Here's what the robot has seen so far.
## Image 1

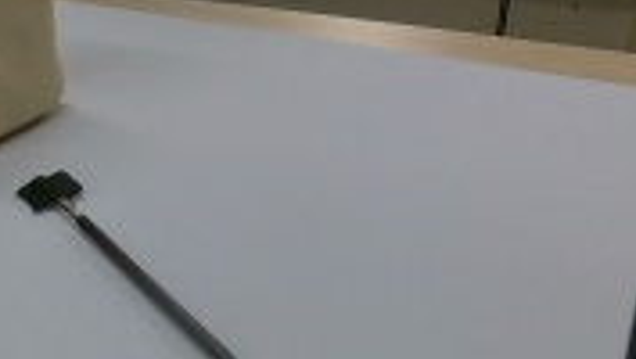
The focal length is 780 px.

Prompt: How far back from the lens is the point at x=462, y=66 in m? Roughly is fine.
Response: about 0.47 m

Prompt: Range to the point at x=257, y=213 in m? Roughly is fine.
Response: about 0.33 m

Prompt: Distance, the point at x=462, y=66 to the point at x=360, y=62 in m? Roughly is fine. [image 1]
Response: about 0.06 m

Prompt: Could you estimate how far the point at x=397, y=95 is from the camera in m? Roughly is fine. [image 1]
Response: about 0.44 m

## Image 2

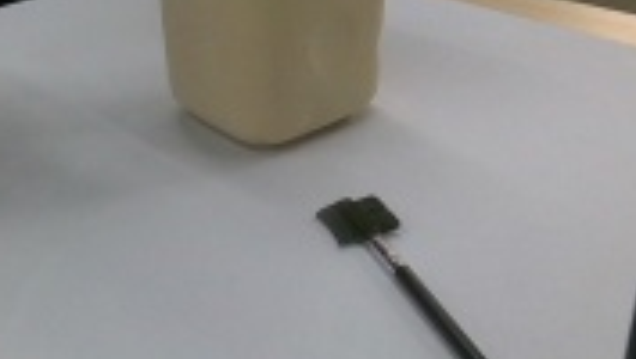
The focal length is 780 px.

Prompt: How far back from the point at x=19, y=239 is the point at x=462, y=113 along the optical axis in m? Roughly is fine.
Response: about 0.09 m

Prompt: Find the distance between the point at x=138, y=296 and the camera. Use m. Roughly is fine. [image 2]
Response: about 0.27 m

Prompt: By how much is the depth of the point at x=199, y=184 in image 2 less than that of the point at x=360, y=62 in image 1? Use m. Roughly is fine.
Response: 0.14 m

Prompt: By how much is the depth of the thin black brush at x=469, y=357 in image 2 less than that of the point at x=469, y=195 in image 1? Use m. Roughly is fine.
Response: 0.10 m

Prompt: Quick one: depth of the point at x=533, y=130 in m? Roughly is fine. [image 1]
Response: about 0.40 m

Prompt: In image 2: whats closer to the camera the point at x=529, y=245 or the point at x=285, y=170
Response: the point at x=529, y=245

